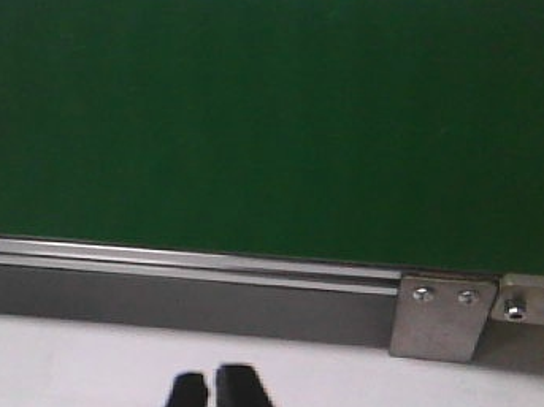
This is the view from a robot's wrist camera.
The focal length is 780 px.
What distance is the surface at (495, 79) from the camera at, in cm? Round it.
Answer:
33 cm.
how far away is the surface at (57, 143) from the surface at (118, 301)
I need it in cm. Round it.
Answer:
7 cm.
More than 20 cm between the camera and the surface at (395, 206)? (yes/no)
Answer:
Yes.
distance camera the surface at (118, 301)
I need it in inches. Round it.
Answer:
13 in.
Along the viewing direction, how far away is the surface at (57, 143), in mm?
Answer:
323 mm.
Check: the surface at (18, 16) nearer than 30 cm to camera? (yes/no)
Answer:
No.
